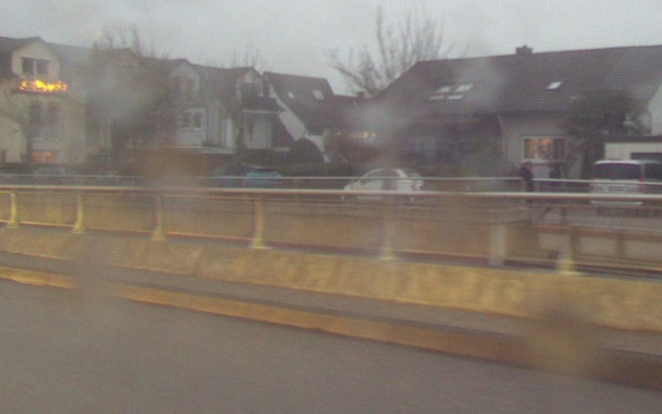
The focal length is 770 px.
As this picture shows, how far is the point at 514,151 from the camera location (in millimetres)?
39336

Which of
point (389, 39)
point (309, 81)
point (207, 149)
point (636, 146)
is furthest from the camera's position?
point (309, 81)

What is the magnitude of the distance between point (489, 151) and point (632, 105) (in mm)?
8286

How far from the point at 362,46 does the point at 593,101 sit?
53.8 feet

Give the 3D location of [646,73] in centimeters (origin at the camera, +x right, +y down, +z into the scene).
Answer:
(1597, -652, 3707)

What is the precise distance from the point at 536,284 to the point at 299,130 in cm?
5861

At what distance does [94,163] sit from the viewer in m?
43.3

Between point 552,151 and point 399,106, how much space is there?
63.7 feet

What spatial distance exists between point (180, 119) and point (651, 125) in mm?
27764

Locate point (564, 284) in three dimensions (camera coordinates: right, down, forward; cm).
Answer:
(475, 154, 1535)

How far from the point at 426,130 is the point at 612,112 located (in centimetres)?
1435

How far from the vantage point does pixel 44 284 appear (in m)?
10.6

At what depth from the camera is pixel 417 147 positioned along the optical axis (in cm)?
4543

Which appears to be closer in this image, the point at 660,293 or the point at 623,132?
the point at 660,293

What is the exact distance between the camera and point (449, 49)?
65.3ft

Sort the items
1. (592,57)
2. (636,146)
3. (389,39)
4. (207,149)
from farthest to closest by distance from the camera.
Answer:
1. (207,149)
2. (592,57)
3. (636,146)
4. (389,39)

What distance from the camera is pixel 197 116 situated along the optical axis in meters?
59.3

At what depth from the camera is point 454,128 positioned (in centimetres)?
4352

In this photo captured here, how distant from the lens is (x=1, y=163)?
49316mm

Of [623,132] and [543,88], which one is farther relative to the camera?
[543,88]

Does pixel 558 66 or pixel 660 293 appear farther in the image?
pixel 558 66

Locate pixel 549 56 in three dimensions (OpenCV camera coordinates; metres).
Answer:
(12.65, -8.39, 43.00)

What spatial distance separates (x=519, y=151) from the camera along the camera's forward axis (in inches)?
1546
